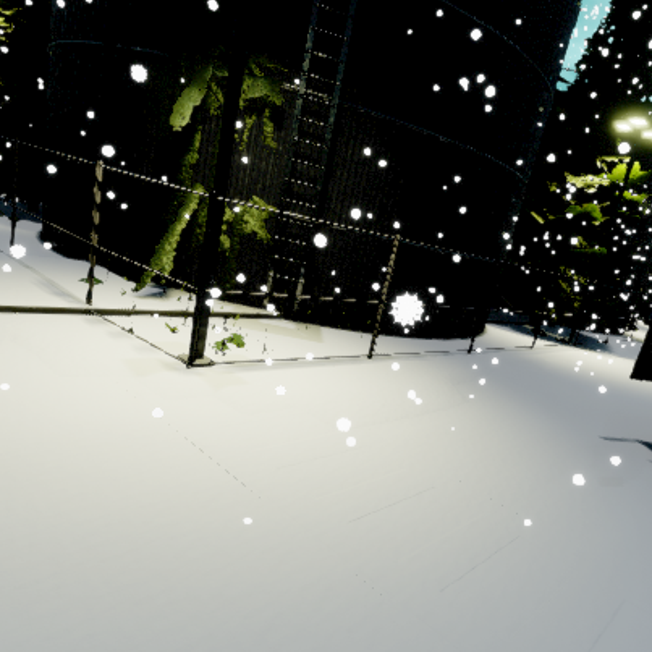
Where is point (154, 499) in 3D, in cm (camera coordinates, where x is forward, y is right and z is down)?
(587, -186, 195)

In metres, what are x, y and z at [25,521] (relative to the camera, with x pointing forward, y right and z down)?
(5.17, -2.81, 1.89)

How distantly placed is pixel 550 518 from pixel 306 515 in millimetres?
3630

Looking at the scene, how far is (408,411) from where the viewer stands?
33.1 feet

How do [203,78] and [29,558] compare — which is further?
[203,78]

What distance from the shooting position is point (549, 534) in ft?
21.2

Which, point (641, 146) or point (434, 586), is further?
point (641, 146)

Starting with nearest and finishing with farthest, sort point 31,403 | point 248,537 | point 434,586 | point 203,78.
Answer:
point 434,586, point 248,537, point 31,403, point 203,78

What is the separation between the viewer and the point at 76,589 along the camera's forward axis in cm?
441

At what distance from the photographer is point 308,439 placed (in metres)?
8.10

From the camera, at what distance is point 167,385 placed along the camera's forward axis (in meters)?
9.01

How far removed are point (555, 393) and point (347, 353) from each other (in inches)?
246

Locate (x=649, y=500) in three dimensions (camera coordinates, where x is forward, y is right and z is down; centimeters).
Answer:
(812, 567, 306)

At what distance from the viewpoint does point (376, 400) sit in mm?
10217

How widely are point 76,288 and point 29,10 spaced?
650 inches

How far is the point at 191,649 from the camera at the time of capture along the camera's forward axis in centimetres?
397

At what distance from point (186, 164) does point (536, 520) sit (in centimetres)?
1256

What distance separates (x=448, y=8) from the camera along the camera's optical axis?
569 inches

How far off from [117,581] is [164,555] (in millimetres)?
491

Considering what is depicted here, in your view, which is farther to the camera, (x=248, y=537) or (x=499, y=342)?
(x=499, y=342)

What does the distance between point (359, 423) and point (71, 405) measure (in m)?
4.39

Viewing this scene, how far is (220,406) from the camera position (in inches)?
344

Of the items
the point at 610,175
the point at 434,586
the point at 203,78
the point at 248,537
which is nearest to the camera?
the point at 434,586
